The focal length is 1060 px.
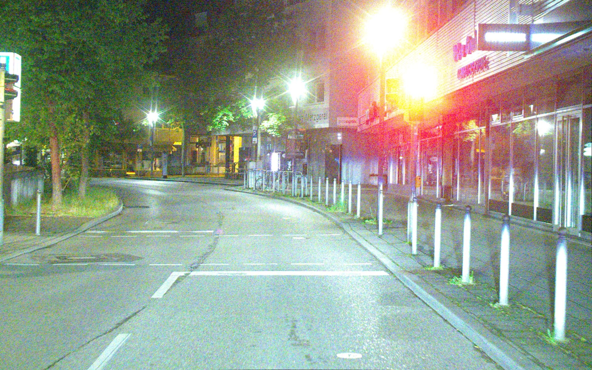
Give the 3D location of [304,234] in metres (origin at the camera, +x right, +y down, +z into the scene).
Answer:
(0.22, 1.11, 22.14)

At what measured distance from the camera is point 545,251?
17.4 meters

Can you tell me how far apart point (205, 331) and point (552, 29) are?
385 inches

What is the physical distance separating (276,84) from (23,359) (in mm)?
61321

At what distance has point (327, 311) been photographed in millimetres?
10961

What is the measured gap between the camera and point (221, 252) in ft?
58.5

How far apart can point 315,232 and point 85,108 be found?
1531 centimetres

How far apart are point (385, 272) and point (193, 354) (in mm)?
6544

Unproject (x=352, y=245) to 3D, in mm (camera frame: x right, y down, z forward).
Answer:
(1057, 1161, 19228)

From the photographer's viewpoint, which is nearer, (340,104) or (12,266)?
(12,266)

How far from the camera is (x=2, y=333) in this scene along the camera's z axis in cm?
938

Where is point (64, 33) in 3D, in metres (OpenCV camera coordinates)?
(-5.74, -3.67, 26.39)

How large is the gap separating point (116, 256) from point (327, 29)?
153 feet

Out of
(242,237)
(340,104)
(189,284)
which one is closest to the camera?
(189,284)

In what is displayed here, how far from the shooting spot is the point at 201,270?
49.2 ft

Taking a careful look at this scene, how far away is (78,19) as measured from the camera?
26.1 metres

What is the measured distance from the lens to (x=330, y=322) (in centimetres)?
1012

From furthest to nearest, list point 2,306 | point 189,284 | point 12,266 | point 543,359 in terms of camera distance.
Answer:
point 12,266, point 189,284, point 2,306, point 543,359

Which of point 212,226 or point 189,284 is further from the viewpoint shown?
point 212,226

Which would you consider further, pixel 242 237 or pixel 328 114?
pixel 328 114

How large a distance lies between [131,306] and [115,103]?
31.6 metres

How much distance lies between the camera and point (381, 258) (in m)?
16.7

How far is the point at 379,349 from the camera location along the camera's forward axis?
8.82 m
